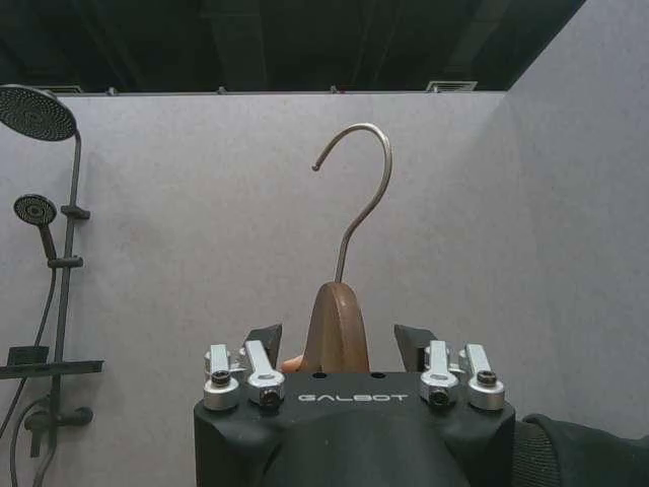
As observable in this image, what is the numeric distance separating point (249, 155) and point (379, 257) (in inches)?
26.07

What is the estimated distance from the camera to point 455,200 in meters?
1.63

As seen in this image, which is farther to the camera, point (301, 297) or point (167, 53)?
point (167, 53)

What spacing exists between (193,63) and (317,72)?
1.36 meters

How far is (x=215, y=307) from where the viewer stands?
4.762ft

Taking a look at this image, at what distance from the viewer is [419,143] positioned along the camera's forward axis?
1.68m

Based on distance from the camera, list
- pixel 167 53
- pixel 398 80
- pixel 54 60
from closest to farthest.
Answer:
1. pixel 54 60
2. pixel 167 53
3. pixel 398 80

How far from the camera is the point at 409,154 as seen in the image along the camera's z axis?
1.67 m

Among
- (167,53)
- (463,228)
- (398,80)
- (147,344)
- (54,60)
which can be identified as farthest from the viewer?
(398,80)

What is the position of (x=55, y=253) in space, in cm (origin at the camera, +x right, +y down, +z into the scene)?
(-93.4, 2.8, 138.5)

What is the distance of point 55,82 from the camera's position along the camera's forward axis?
3.72 metres

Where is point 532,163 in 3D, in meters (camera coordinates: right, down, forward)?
(0.874, -0.335, 1.620)

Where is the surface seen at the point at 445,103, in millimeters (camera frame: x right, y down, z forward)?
(553, -623, 1741)

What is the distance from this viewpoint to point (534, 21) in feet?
13.08

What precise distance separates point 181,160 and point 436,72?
3.28 metres

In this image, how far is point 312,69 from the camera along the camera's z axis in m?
4.44

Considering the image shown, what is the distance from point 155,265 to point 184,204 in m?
0.26

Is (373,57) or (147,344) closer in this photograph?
(147,344)

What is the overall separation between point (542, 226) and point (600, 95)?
1.680ft

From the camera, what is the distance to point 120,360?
138.0 centimetres

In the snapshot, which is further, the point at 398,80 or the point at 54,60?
the point at 398,80

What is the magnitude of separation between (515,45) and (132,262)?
4.56 meters

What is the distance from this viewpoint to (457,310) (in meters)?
1.52
